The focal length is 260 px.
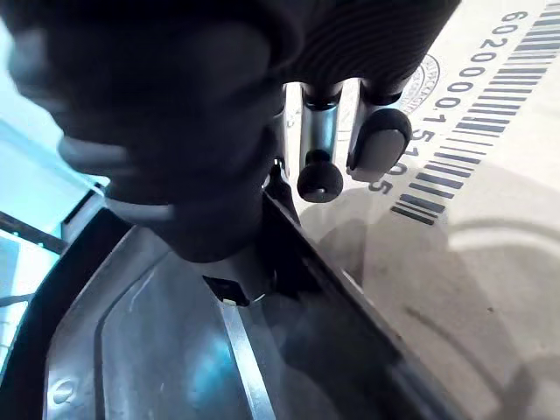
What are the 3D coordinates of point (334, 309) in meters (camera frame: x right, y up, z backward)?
(0.021, -0.030, -0.091)

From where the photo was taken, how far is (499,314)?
0.301ft

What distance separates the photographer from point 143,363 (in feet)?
0.516

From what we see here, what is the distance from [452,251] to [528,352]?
40mm

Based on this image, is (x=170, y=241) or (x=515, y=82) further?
(x=515, y=82)

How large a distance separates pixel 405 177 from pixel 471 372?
0.291ft

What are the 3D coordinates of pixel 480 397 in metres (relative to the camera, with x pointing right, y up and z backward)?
(0.067, -0.057, -0.085)

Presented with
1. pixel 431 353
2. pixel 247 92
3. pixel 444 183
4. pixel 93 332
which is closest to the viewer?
pixel 247 92

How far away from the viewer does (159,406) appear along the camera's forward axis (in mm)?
139

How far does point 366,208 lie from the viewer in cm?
14.2

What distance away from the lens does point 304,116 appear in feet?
0.370

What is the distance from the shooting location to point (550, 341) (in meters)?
0.081

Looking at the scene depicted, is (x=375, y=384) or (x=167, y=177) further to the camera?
(x=375, y=384)

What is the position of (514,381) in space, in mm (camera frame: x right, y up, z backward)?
(76, -50, -82)

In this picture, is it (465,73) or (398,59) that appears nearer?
(398,59)

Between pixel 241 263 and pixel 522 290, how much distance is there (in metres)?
0.097

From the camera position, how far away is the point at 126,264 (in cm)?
24.4

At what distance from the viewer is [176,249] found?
0.243 feet

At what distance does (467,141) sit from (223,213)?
0.131m

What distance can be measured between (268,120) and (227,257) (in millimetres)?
39

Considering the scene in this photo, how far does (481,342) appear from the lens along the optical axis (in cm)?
9.1

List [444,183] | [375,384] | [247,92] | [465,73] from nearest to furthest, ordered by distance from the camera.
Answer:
[247,92], [375,384], [444,183], [465,73]

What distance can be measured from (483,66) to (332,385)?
0.181 meters
